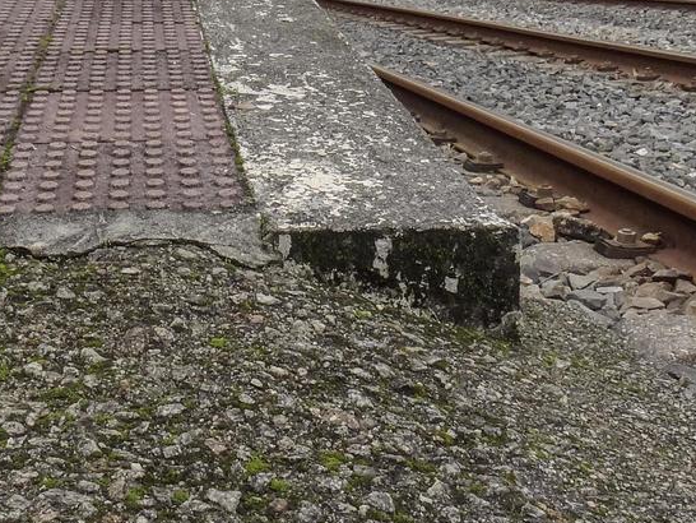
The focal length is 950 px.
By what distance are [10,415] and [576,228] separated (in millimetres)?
2799

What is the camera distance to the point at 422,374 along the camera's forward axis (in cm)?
229

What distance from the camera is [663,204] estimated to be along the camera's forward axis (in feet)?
12.6

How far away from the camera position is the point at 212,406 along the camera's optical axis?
1.97 metres

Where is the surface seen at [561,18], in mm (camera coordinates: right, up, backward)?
(2887, 3328, -12982)

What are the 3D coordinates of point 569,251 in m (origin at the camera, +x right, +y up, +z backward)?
(0.86, 0.05, -3.89)

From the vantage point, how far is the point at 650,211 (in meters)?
3.96

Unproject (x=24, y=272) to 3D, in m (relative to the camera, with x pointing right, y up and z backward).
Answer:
(-0.84, -0.03, -2.42)

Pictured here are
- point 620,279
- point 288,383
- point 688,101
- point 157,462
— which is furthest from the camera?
point 688,101

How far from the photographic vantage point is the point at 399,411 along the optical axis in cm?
210

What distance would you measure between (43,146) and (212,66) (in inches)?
50.8

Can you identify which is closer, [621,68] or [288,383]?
[288,383]

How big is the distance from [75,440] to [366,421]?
59cm

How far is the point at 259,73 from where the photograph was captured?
4248 mm

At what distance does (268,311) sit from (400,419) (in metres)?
0.48

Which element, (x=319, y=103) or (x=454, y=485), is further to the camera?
(x=319, y=103)

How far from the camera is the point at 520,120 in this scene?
20.4 feet

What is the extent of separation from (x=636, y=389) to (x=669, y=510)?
679 mm

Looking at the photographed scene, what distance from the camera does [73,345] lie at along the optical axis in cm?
213

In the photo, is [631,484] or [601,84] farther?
[601,84]

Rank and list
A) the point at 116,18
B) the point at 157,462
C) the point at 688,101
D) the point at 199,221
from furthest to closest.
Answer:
the point at 688,101 > the point at 116,18 > the point at 199,221 > the point at 157,462

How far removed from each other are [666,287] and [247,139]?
5.15 ft

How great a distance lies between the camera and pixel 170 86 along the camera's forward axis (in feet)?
13.2
